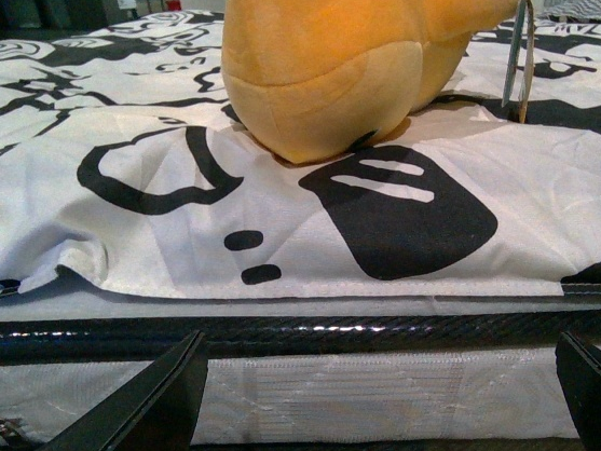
* **the plush toy left or right of hand:** Left.
* **approach-axis distance from the jaw tips to the plush toy:** 0.122 m.
* **Up/down to aim the gripper at the plush toy (camera frame):** Up.
